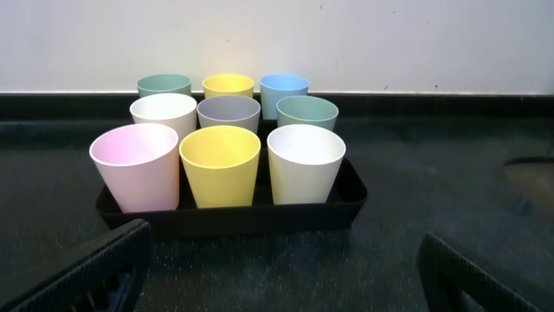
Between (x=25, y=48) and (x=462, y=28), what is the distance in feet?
2.320

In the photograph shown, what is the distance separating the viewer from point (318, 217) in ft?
0.904

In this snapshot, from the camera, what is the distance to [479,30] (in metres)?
0.485

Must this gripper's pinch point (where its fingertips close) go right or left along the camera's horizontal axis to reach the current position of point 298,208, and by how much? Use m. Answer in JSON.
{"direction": "right", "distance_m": 0.025}

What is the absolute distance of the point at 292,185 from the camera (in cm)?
26.3

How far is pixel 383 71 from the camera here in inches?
19.76

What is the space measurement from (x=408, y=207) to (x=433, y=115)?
30.4cm

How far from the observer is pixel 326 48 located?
0.468 meters

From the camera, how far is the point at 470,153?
44.3 cm

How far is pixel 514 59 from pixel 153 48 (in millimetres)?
647

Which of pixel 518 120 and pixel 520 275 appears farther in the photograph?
pixel 518 120

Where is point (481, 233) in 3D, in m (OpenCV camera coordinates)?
(0.227, 0.083, 0.299)

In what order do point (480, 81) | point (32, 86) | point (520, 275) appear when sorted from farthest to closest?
point (480, 81) → point (32, 86) → point (520, 275)

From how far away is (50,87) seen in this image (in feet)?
1.502

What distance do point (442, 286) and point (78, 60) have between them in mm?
537

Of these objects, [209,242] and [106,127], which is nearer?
[209,242]

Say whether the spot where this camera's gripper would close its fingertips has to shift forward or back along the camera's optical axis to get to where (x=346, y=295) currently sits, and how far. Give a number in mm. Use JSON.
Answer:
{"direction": "forward", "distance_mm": 138}

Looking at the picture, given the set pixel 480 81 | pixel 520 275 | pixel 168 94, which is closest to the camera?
pixel 520 275

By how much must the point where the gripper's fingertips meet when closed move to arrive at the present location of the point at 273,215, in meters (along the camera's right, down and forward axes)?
(0.002, 0.020, 0.169)

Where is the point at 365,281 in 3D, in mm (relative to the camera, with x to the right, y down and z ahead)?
(84, 110, 246)

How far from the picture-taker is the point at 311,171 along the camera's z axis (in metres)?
0.250

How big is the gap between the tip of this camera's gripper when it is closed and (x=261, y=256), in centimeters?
17.7

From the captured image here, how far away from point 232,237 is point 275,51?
0.313 m

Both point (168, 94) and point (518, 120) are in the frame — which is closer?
point (168, 94)

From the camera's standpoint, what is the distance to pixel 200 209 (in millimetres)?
252

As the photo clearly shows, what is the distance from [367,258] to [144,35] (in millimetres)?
430

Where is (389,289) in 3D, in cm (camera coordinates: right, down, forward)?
(10.2, 11.4, 24.0)
